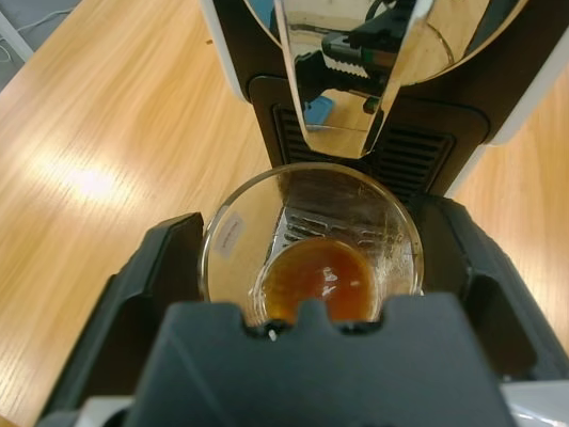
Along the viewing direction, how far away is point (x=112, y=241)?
9.4 inches
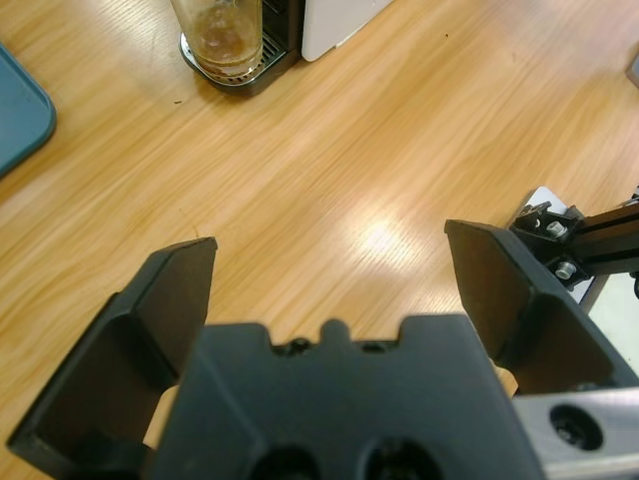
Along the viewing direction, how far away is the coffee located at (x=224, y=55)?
10.2 inches
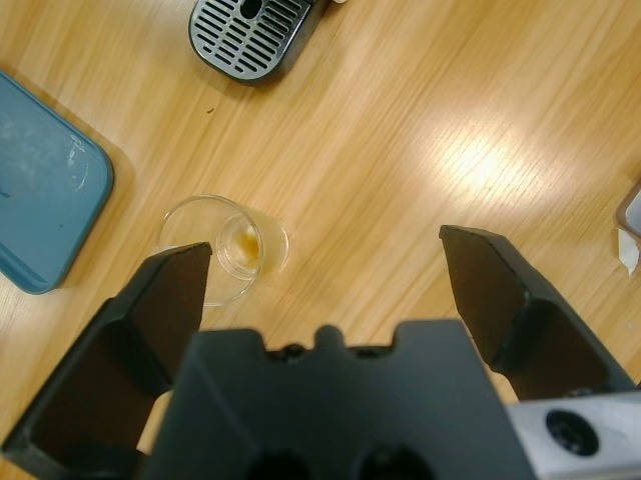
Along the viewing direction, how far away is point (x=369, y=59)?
9.5 inches
